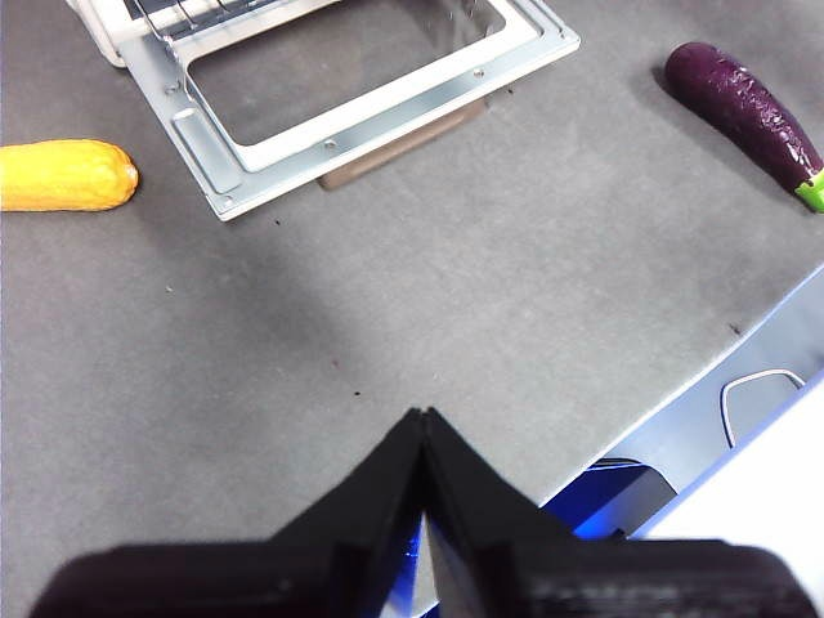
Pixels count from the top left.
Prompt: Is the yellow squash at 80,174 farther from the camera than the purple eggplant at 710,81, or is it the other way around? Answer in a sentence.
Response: I think the purple eggplant.

